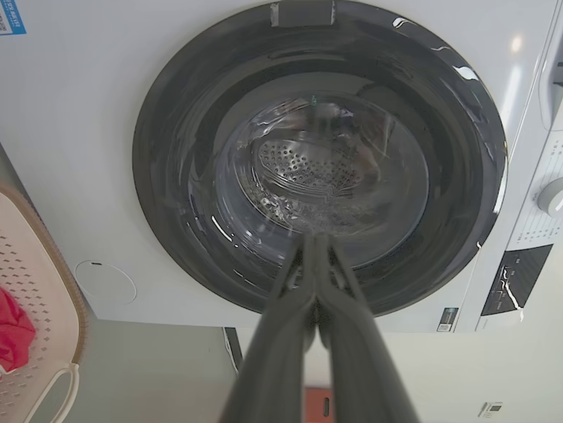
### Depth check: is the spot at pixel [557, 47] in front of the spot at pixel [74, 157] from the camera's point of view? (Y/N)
Y.

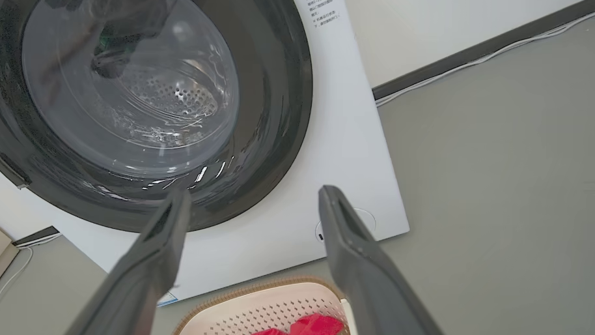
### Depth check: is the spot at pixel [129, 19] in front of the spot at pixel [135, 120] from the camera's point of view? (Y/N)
Y.

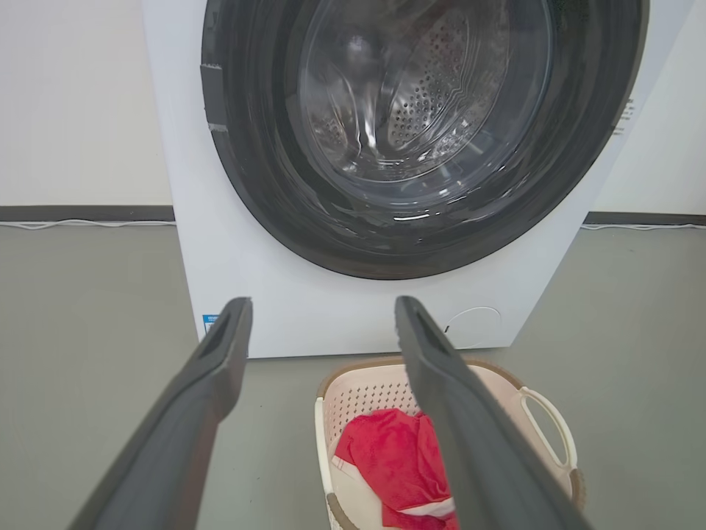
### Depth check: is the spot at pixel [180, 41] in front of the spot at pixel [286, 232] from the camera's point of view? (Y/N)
Y.

